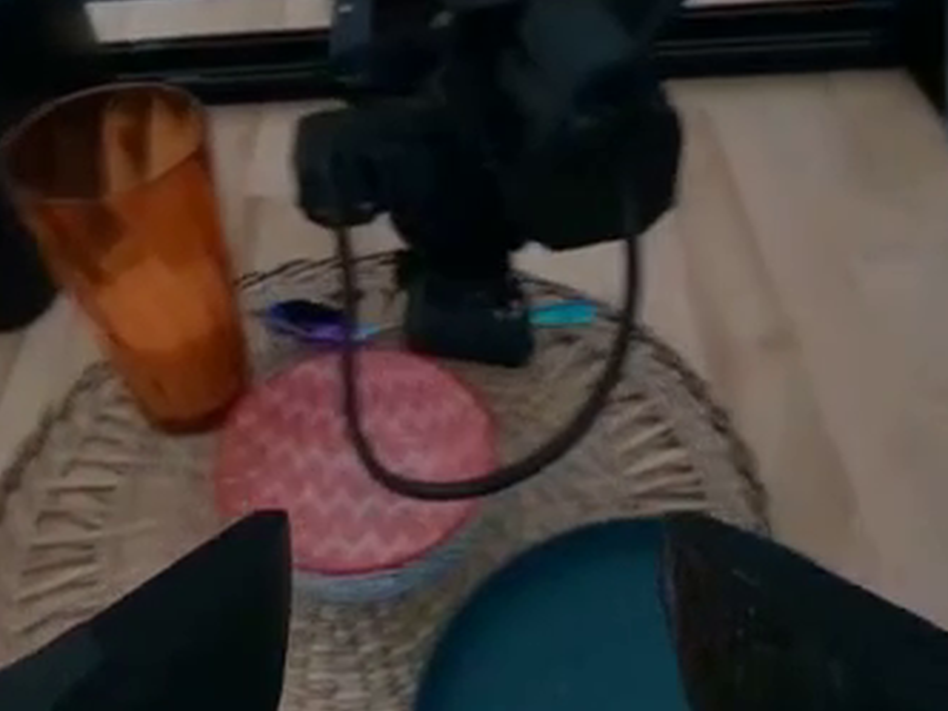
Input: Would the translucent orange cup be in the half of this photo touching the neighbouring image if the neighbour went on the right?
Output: No.
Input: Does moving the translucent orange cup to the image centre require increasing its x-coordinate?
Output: Yes.
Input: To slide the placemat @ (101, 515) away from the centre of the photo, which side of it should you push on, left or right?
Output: Right.
